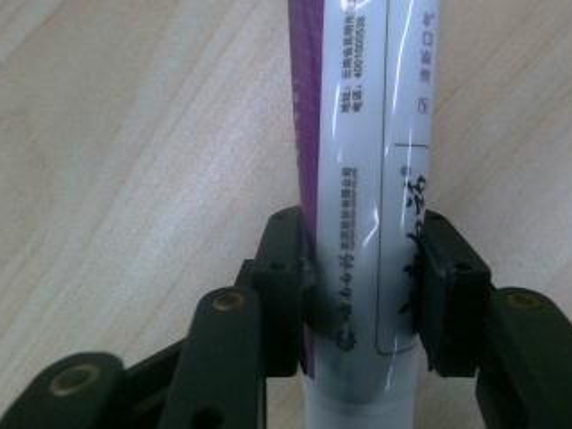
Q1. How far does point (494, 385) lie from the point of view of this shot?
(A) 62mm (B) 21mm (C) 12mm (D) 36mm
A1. (A) 62mm

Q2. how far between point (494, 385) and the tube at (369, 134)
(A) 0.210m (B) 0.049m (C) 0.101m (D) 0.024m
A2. (B) 0.049m

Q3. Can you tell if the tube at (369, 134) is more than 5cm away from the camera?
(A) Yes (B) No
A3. (A) Yes

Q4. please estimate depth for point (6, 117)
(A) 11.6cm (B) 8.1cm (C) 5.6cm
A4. (A) 11.6cm

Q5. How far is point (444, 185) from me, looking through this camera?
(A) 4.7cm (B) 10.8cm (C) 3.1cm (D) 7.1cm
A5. (B) 10.8cm

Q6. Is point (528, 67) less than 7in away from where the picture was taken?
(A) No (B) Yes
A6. (B) Yes

